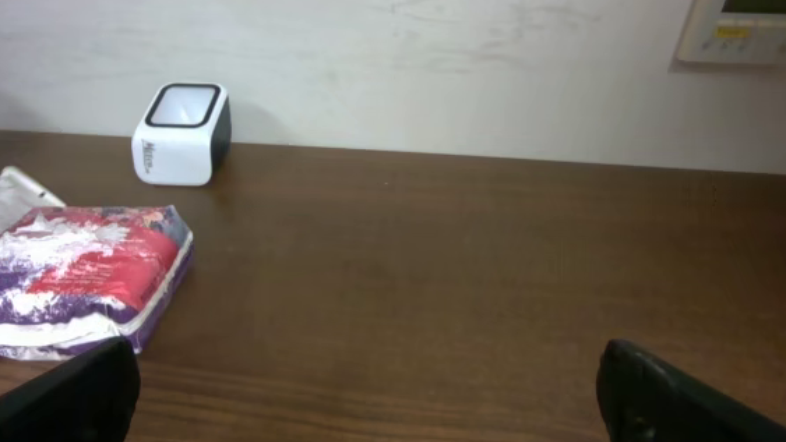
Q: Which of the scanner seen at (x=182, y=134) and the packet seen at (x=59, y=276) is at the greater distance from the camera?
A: the scanner
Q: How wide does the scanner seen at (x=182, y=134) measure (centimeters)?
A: approximately 11.3 centimeters
